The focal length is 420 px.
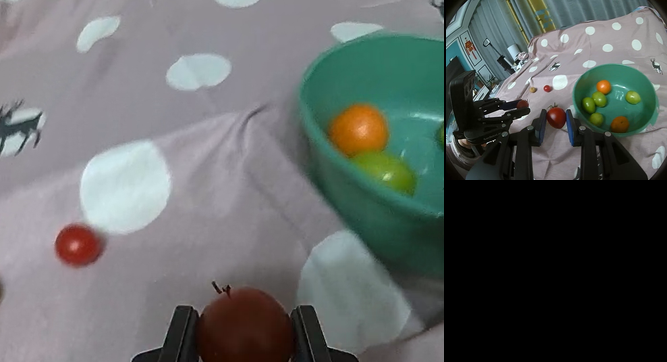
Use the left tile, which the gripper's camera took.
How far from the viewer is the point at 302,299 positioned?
0.219m

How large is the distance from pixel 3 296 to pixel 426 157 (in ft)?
1.098

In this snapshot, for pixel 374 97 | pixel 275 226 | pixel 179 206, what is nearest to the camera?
pixel 275 226

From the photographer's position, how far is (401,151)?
30.8 cm

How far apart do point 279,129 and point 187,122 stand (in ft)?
0.307

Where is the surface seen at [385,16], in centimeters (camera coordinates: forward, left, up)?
(50.5, -21.8, 22.7)

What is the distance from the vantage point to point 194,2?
532 mm

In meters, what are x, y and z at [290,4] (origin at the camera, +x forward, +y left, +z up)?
(0.526, -0.090, 0.241)

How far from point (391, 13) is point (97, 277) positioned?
1.657 feet

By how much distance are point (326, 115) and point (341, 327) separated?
0.155 m

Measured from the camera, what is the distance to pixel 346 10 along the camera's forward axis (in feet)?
1.684

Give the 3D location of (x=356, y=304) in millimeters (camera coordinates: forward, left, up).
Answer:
(202, -70, -64)

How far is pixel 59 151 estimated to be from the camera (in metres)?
0.349

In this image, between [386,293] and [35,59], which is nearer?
[386,293]

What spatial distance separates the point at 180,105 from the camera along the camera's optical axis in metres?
0.383

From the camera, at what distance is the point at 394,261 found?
0.219 m

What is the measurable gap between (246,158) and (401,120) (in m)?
0.141

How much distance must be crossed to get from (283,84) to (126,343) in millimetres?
282

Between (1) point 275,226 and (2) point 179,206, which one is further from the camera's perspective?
(2) point 179,206

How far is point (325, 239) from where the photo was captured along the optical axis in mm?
227

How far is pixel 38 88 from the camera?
44.4 cm

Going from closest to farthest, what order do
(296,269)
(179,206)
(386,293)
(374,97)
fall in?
1. (386,293)
2. (296,269)
3. (179,206)
4. (374,97)

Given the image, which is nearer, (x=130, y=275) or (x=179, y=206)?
(x=130, y=275)
